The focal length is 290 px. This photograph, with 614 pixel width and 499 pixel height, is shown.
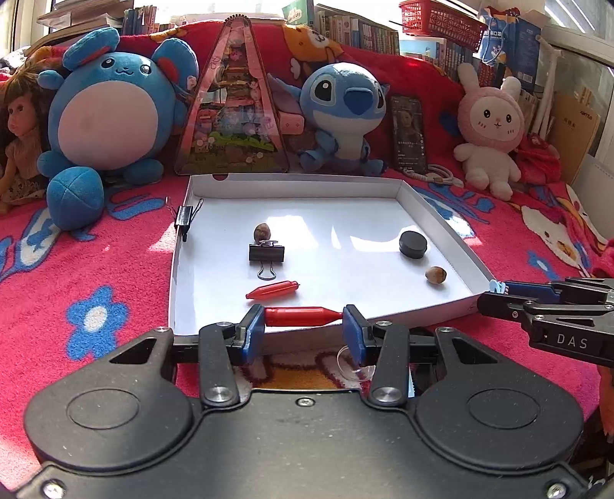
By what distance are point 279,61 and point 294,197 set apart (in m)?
0.270

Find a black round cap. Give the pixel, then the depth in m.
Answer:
(412, 245), 0.306 m

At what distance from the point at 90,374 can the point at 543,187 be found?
0.830 m

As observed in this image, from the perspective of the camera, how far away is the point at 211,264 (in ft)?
0.832

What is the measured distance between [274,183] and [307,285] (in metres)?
0.158

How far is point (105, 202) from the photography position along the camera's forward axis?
1.022 feet

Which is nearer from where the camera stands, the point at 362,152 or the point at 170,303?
the point at 170,303

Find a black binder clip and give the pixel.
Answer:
[266, 254]

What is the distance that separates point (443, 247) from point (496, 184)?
1.098 feet

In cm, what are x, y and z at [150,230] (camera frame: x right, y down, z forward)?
(-17.0, -1.3, 28.3)

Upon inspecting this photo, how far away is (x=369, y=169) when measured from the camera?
475mm

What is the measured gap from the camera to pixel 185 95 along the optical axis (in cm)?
35.7

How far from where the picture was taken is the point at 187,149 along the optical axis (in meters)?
0.389

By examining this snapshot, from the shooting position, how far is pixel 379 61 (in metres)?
0.484

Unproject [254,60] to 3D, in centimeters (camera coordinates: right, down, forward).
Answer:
(-6.9, -24.6, 32.9)

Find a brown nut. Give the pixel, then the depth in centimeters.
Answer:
(263, 232), 28.2 centimeters

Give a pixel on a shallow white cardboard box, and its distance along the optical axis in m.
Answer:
[429,218], 0.352 m

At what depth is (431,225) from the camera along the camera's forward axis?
34.8 centimetres

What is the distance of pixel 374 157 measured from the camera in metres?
0.539

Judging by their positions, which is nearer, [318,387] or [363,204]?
[318,387]
